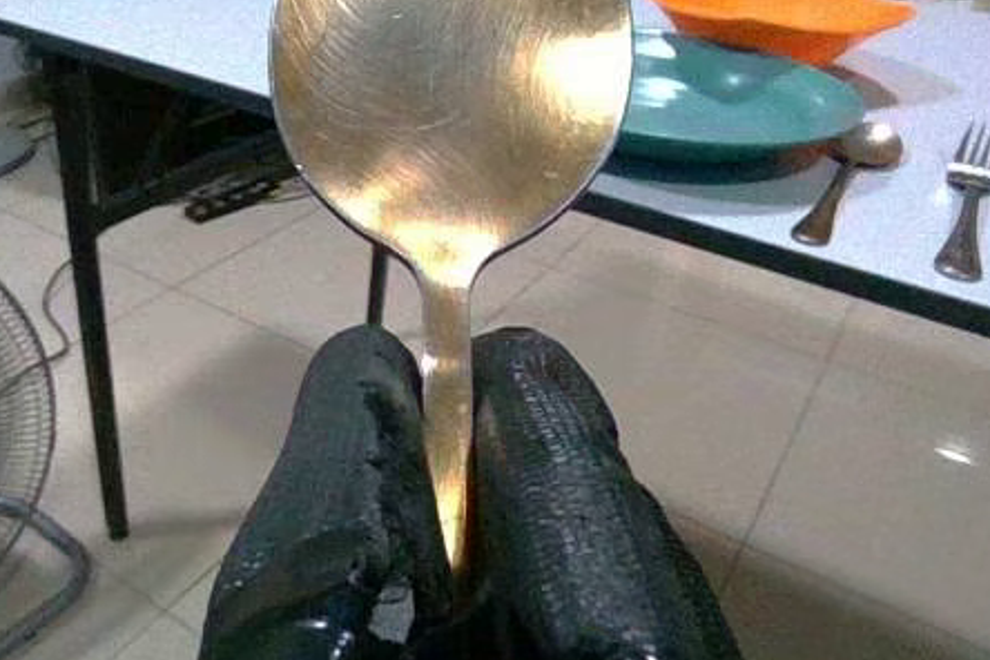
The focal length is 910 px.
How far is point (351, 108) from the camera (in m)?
0.11
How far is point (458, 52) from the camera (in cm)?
11.6
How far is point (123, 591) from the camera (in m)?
1.07
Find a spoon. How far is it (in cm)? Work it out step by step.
Location: (449, 50)
Edges: (273, 103), (567, 208)
Apparent size = sqrt((567 - 273)^2 + (208 - 103)^2) = 312 px
True size: about 4.1 cm
Depth = focal length * true size / apparent size = 910 * 4.1 / 312 = 12.0 cm
